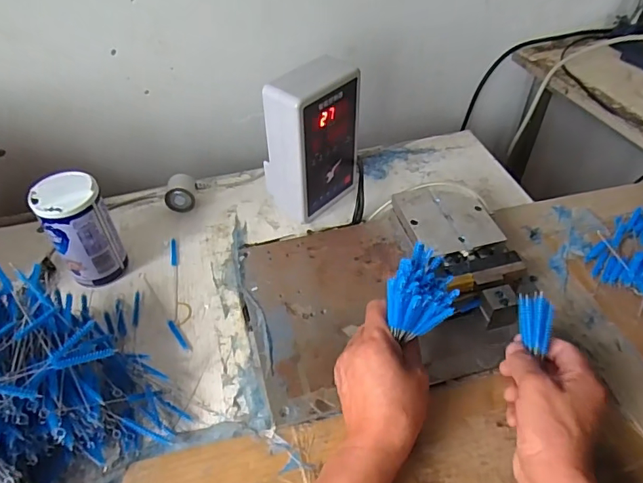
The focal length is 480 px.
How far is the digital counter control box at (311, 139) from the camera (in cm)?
59.4
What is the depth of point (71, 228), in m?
0.505
